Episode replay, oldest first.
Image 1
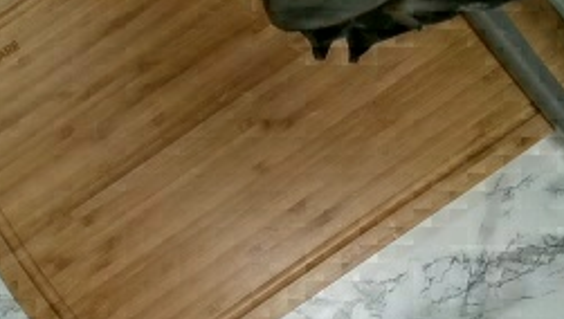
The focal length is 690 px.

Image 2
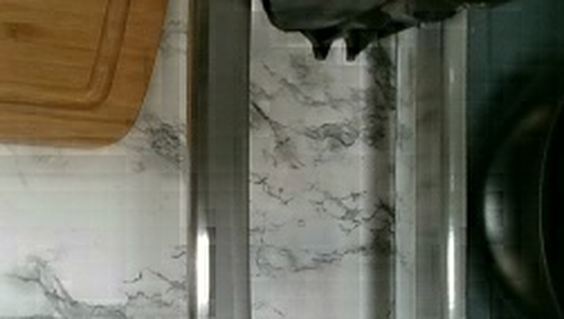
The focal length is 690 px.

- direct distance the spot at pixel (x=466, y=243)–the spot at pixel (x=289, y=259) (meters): 0.082
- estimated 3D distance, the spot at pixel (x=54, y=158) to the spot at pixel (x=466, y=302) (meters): 0.199
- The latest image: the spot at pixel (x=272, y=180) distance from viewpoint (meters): 0.338
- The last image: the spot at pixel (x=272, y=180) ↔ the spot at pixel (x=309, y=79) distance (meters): 0.054
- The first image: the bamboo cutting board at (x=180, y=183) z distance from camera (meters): 0.458
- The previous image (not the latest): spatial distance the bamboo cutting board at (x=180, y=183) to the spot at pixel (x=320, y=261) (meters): 0.105
